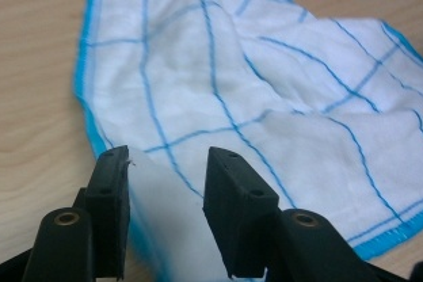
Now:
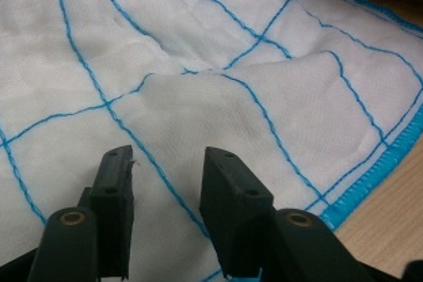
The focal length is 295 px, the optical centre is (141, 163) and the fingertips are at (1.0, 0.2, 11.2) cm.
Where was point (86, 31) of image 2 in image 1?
[226, 74]
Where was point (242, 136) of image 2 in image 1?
[341, 163]
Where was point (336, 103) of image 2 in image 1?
[415, 149]
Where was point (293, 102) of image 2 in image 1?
[382, 144]
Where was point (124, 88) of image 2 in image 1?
[248, 118]
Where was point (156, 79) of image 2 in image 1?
[276, 114]
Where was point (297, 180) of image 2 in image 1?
[378, 201]
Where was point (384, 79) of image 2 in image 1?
out of view
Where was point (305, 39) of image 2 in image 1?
[390, 98]
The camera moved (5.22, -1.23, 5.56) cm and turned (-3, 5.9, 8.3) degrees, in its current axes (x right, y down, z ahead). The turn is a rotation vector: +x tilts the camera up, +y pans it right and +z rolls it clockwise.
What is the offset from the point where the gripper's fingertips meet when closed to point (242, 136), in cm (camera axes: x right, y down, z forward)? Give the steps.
Match in image 1: (341, 163)
Lens distortion: small
Corrected for the turn = (341, 163) rotated by (3, -5.9, -8.3) degrees = (297, 123)
Parallax in x = 297 - 242 = 55 px
Pixels from centre = 297 - 141 = 156 px
Depth = (focal length * move right - pixels from centre * move ahead) / parallax = (295 * 5.22 - 156 * 5.56) / 55 = (1539.9 - 867.36) / 55 = 672.54 / 55 = 12.2 cm
Right of the camera = (x - centre x) * depth / focal length = (242 - 141) * 12.2 / 295 = 4.2 cm
Down from the camera = (y - centre y) * depth / focal length = (136 - 163) * 12.2 / 295 = -1.1 cm
From the fingertips = (right, down, depth) - fingertips = (4.2, -1.1, 12.2) - (1.0, 0.2, 11.2) = (3.2, -1.3, 1.0) cm
Between the fingers? maybe
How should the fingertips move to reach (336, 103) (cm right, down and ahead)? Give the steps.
Match in image 1: (415, 149)
Lens distortion: small
Corrected for the turn = (415, 149) rotated by (3, -5.9, -8.3) degrees = (359, 101)
Parallax in x = 359 - 336 = 23 px
Pixels from centre = 359 - 141 = 218 px
Depth = (focal length * move right - pixels from centre * move ahead) / parallax = (295 * 5.22 - 218 * 5.56) / 23 = (1539.9 - 1212.08) / 23 = 327.82 / 23 = 14.3 cm
Right of the camera = (x - centre x) * depth / focal length = (336 - 141) * 14.3 / 295 = 9.5 cm
Down from the camera = (y - centre y) * depth / focal length = (103 - 163) * 14.3 / 295 = -2.9 cm
From the fingertips = (right, down, depth) - fingertips = (9.5, -2.9, 14.3) - (1.0, 0.2, 11.2) = (8.5, -3.1, 3.1) cm
Between the fingers? no
